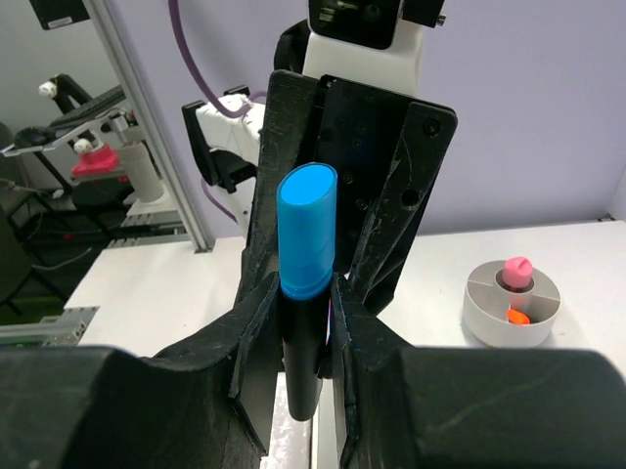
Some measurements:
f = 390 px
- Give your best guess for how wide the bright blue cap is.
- About 0.017m
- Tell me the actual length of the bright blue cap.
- About 0.043m
